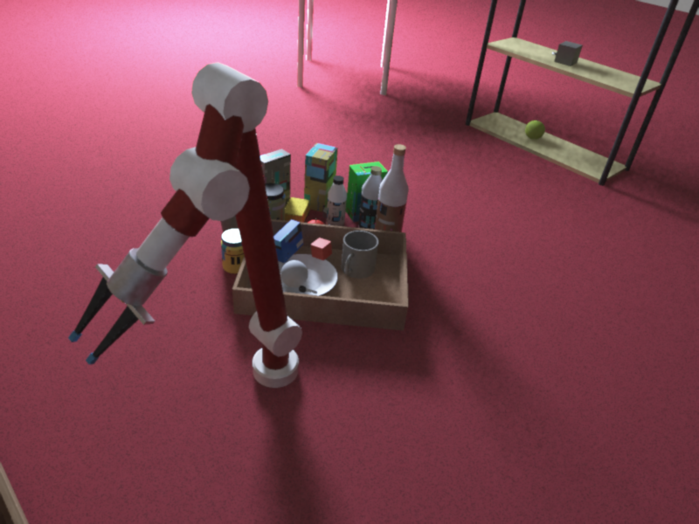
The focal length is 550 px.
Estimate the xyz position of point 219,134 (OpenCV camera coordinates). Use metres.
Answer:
(-0.168, -0.166, 0.720)

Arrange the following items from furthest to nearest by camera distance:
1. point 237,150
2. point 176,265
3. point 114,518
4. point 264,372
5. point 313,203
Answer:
point 313,203, point 176,265, point 264,372, point 114,518, point 237,150

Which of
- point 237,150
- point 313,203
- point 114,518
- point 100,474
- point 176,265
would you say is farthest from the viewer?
point 313,203

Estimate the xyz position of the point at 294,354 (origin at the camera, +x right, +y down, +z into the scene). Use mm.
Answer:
(-115, 194, 1168)

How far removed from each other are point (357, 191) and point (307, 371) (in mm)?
609

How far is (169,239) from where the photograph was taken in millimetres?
733

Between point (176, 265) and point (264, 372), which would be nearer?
point (264, 372)

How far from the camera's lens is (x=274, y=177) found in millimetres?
1581

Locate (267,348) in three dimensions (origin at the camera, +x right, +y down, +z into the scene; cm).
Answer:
(-16.2, 17.2, 109.7)

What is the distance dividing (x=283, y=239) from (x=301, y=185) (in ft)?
1.50

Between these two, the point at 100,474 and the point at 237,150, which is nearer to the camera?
the point at 237,150

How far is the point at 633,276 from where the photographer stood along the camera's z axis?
1.54m

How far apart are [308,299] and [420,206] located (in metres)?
0.64

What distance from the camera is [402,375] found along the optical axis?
119.1 centimetres

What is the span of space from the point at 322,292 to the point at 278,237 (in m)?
0.18

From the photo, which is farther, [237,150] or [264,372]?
[264,372]

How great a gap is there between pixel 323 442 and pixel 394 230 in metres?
0.65

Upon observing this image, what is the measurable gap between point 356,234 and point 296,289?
219 millimetres

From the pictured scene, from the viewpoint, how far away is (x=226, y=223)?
1.49 meters

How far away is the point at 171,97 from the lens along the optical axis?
2.30m

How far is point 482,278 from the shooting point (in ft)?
4.87

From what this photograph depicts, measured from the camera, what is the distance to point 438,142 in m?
2.14

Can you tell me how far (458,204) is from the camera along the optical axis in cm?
178.0
